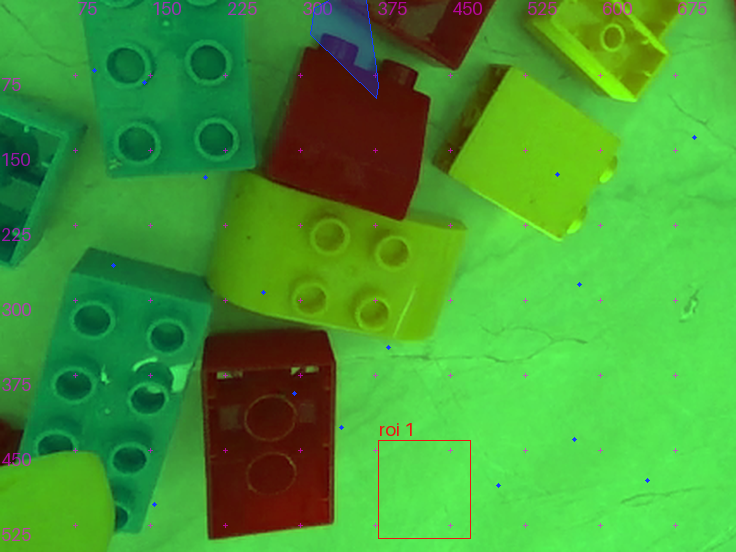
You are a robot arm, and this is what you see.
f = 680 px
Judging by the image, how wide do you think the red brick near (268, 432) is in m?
0.032 m.
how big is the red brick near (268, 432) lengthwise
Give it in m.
0.052 m.
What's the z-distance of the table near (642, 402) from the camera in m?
0.225 m.
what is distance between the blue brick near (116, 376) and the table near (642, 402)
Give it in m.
0.160 m.
